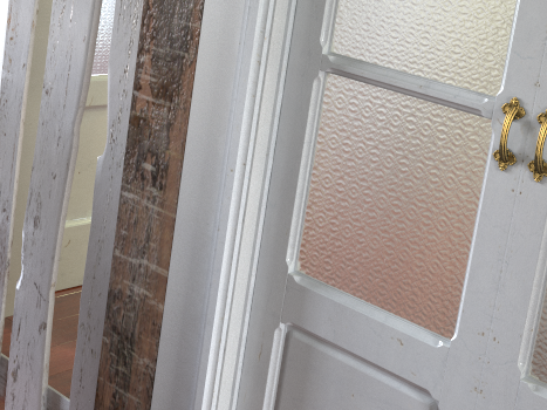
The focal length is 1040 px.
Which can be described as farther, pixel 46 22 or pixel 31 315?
pixel 46 22

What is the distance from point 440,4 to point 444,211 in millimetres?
355

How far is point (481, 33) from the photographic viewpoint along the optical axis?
1.68 m

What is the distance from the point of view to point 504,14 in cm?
165

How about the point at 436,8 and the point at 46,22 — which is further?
the point at 46,22

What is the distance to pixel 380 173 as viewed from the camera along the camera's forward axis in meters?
1.86

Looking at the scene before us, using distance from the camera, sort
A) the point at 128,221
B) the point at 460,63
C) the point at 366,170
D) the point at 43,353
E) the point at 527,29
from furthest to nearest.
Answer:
the point at 43,353 > the point at 128,221 > the point at 366,170 > the point at 460,63 > the point at 527,29

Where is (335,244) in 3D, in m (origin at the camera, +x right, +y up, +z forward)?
(0.12, -0.07, 1.95)

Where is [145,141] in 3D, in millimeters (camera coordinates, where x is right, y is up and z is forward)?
(-267, 135, 2185)

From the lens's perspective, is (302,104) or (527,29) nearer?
(527,29)

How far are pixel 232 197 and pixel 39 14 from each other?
1.31m

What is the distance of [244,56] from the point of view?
1.93m

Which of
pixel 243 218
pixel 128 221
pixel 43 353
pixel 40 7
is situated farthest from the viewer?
pixel 40 7

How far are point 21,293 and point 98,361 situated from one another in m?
0.32

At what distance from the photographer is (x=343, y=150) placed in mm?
1912

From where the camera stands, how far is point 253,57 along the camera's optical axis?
1.92m

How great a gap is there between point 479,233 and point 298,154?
41 cm

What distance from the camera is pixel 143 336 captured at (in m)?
2.26

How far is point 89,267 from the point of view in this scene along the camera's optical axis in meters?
2.43

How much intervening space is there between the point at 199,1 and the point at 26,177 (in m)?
1.34

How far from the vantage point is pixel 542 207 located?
1638 millimetres

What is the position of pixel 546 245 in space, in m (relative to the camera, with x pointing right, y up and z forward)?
(0.43, -0.06, 1.65)

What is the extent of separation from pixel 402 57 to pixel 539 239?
1.30 ft
